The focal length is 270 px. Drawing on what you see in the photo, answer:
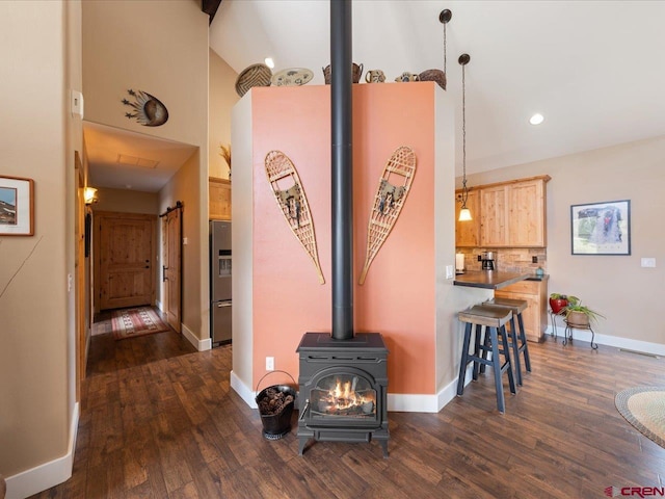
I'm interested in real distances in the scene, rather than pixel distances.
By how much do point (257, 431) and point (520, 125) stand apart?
479cm

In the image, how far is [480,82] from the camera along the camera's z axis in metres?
3.43

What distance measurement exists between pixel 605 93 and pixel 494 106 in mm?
1103

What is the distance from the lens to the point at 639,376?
2.79m

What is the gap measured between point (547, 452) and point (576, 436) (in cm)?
36

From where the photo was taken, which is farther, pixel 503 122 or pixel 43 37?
pixel 503 122

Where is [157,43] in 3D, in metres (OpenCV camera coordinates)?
(-2.18, -2.57, 3.36)

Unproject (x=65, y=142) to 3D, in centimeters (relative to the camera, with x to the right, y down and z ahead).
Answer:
(-160, -64, 162)

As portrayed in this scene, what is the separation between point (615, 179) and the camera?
3.60m

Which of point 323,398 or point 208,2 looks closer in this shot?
point 323,398

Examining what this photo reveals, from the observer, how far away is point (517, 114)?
12.0 feet

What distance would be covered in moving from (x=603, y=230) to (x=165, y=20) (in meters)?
6.38

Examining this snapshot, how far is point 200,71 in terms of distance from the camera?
3691mm

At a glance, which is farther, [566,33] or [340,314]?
[566,33]

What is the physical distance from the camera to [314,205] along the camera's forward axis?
225 cm

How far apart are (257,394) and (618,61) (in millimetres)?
4810

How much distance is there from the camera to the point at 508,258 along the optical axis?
4.54 metres

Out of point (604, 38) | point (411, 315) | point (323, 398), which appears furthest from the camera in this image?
point (604, 38)

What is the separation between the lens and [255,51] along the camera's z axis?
436 centimetres

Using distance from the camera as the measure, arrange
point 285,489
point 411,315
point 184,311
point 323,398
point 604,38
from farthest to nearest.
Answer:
1. point 184,311
2. point 604,38
3. point 411,315
4. point 323,398
5. point 285,489

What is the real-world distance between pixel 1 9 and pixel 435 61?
3.81 metres

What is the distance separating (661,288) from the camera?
10.8ft

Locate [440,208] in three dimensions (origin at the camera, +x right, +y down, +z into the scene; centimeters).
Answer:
(91, -35, 229)
